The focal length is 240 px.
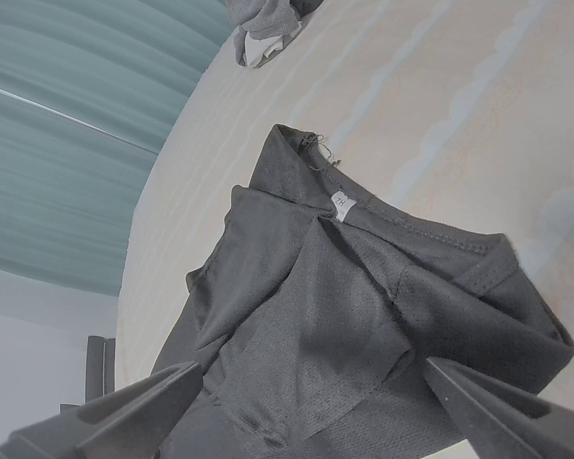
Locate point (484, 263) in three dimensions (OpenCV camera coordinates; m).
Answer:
(0.079, 0.013, 0.079)

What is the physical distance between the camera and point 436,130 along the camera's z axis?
0.119 meters

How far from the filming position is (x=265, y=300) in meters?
0.173

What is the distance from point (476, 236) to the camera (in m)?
0.090

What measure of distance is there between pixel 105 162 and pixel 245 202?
1749 millimetres

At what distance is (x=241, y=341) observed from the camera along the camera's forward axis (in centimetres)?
18.3

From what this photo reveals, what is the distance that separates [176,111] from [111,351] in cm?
211.3

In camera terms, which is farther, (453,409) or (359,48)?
(359,48)

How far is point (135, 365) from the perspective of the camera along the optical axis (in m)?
0.476

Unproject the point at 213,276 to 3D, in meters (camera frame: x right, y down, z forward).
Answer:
(-0.076, 0.048, 0.246)

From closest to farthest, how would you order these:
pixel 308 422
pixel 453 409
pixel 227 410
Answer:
pixel 453 409, pixel 308 422, pixel 227 410

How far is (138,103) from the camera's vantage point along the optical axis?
4.205ft

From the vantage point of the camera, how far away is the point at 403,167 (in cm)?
13.0

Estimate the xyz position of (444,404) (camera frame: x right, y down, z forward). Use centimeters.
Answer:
(5.5, 6.1, 6.2)

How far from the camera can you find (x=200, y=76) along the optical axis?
1.317 meters

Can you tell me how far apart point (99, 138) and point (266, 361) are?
180.9 centimetres

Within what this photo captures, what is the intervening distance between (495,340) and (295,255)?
4.70 inches

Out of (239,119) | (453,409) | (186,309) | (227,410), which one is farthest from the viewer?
(239,119)

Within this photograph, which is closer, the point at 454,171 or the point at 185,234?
the point at 454,171

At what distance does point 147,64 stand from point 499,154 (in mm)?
1679

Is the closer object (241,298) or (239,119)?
(241,298)

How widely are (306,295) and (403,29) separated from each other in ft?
0.747

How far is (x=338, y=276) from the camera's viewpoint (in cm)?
12.5
